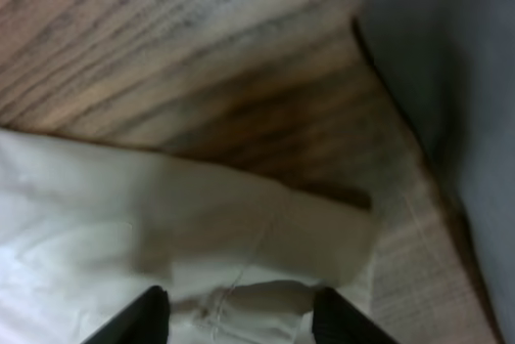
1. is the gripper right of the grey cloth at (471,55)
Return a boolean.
false
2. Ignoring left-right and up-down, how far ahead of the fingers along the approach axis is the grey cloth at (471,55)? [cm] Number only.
0.6
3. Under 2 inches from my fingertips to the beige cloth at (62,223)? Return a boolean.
false
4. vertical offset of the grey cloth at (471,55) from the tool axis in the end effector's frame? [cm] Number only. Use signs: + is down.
-6.6
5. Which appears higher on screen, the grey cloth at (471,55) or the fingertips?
the grey cloth at (471,55)
